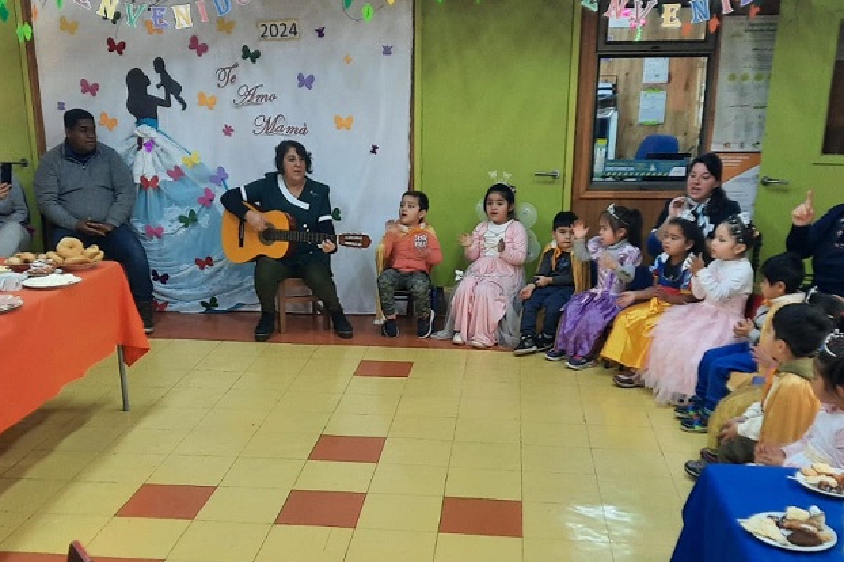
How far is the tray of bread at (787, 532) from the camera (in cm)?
211.5
